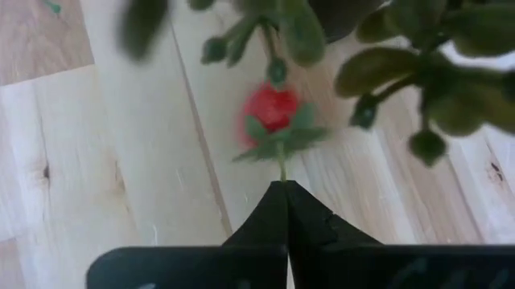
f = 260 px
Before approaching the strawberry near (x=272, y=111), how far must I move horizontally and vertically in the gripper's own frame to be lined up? 3 mm left / 25 mm up.
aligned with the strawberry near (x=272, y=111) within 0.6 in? No.
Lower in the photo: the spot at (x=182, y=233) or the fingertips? The spot at (x=182, y=233).
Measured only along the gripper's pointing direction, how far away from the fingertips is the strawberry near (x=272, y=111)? 37 mm.
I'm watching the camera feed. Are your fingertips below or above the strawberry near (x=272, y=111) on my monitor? Below.
